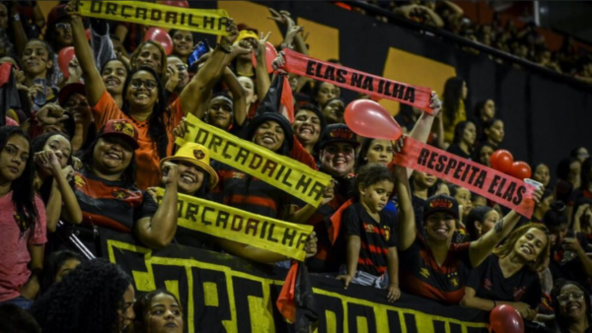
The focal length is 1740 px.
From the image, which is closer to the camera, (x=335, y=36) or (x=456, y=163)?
(x=456, y=163)

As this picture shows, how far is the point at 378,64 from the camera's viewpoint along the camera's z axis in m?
20.1

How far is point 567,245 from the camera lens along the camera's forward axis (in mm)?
14706

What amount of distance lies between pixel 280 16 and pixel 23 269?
785 centimetres

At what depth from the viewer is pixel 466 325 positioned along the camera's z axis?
1160 cm

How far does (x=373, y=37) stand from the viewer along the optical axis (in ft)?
66.1

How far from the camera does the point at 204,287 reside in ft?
31.3

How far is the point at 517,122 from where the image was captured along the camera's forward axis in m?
22.6

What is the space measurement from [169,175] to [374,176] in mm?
2297

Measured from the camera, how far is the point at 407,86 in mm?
12468

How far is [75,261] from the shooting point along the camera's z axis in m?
8.17

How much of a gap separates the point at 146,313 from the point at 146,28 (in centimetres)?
809

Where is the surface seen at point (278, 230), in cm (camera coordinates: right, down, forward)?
(-10, 36, 997)

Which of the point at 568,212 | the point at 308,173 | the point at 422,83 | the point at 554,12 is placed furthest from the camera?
the point at 554,12

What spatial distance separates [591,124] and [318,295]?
1462 cm

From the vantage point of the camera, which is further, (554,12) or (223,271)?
(554,12)

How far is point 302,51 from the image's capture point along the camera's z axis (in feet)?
52.0

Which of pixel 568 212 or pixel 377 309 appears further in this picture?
pixel 568 212

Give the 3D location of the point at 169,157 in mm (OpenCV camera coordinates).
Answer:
(-736, -54, 10101)

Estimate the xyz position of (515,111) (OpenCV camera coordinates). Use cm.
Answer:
(286, -71, 2263)

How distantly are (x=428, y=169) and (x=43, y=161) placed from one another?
147 inches

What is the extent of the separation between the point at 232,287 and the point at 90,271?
146 inches

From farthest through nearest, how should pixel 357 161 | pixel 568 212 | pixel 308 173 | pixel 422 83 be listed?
pixel 422 83 > pixel 568 212 > pixel 357 161 > pixel 308 173
